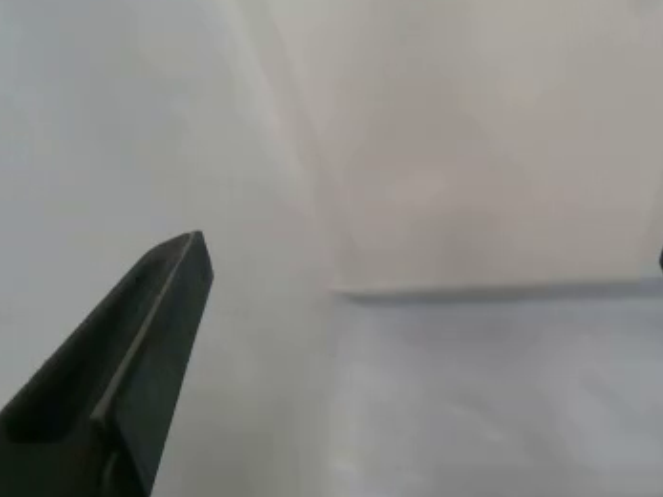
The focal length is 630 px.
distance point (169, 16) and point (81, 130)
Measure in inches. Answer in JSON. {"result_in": 5.5}
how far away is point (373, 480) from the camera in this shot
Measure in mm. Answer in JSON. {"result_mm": 811}
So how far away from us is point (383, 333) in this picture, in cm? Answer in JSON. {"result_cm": 93.6}
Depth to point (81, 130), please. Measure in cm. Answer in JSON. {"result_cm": 39.6}
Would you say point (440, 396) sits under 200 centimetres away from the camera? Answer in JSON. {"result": true}
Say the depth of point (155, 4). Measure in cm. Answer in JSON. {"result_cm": 47.0}
